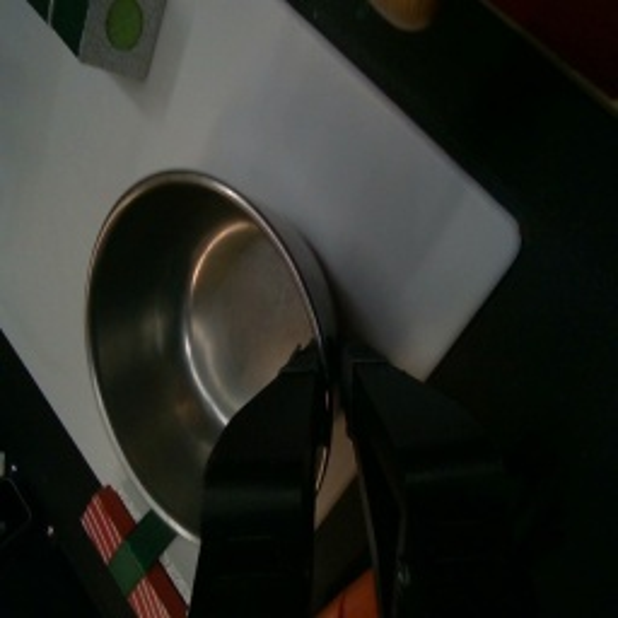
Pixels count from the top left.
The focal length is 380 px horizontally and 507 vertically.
point (42,184) depth value - 24 centimeters.
lens-to-small round silvery-grey metal bowl @ (208,302) distance - 17 centimeters.
depth reading for the flat white rectangular cutting board @ (290,133) - 16 centimeters.
Euclidean distance the small round silvery-grey metal bowl @ (208,302) to point (546,220) - 13 centimeters.
true distance the flat white rectangular cutting board @ (290,133) to point (496,44) - 8 centimeters.
